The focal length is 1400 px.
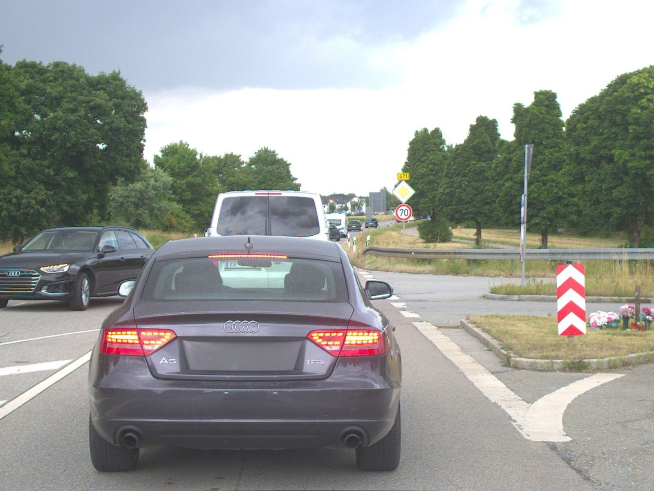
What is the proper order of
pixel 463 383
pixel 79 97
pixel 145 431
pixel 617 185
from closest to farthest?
pixel 145 431 < pixel 463 383 < pixel 617 185 < pixel 79 97

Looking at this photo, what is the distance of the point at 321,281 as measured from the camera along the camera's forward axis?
7889 mm

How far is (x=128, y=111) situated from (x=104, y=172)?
11.7 feet

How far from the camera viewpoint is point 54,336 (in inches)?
720

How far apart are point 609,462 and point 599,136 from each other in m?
61.2

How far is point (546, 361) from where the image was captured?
563 inches

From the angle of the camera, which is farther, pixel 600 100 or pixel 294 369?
pixel 600 100

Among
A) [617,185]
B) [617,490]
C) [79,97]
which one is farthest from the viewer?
[79,97]

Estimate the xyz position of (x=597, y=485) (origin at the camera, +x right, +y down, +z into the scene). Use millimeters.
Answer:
(1553, 1367, 8049)

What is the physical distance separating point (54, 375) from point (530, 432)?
534 centimetres

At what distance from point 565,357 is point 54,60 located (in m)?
65.2

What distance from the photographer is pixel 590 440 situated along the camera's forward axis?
32.0ft

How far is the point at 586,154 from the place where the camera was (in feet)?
230

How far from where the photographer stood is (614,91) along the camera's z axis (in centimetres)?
7018

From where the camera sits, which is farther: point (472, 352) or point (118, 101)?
point (118, 101)

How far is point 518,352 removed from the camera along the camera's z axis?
14.5 metres

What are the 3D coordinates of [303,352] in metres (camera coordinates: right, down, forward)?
(-0.12, 0.56, 7.37)

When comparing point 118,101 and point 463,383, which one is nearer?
point 463,383

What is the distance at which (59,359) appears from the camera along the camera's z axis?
1518 cm

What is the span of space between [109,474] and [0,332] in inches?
460

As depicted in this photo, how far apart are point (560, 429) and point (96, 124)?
64.0 meters

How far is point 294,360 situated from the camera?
7423mm

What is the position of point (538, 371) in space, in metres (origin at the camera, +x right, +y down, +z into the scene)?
(2.13, 1.26, 14.16)
